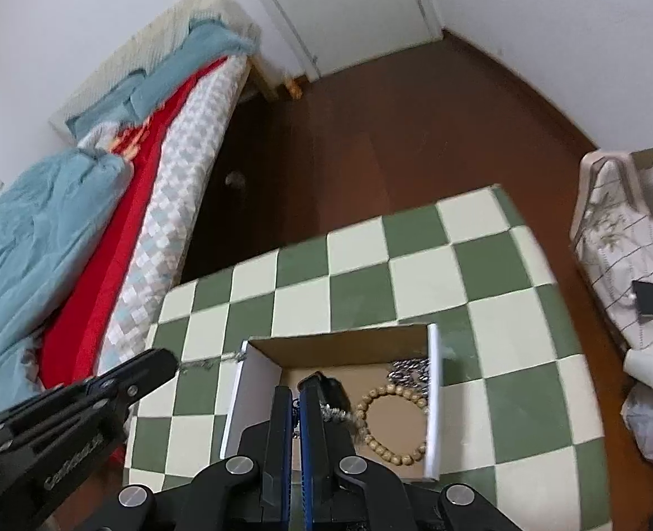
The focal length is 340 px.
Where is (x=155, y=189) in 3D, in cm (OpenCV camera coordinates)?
(-43.2, -20.6, 79.3)

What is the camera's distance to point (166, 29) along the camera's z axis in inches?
61.03

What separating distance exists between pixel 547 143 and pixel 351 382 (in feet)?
3.802

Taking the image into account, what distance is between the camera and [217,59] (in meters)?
1.487

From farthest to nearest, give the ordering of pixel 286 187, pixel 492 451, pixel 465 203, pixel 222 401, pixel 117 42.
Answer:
pixel 117 42
pixel 286 187
pixel 465 203
pixel 222 401
pixel 492 451

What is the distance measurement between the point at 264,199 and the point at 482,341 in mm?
1224

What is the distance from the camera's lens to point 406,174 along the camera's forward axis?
3.794 ft

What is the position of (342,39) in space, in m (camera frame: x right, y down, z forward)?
(0.131, -1.424, 1.823)

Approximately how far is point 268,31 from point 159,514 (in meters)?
2.273

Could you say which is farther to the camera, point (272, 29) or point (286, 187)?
point (272, 29)

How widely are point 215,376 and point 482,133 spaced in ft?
3.986

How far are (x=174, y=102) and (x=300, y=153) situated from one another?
62.1cm

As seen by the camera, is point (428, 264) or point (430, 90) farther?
point (430, 90)

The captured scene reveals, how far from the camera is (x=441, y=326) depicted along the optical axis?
1.072 ft

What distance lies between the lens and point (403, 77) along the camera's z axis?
1.613 m

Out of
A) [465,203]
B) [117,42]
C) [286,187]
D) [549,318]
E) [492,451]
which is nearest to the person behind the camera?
[492,451]

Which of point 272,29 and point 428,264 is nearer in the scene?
point 428,264

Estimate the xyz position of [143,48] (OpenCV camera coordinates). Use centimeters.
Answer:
(-107.1, -140.3, 160.9)

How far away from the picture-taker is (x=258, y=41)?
1759 millimetres

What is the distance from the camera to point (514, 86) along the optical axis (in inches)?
48.55

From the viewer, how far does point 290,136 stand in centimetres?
165.3

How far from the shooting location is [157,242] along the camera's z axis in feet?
2.199

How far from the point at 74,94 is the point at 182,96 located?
1329 mm
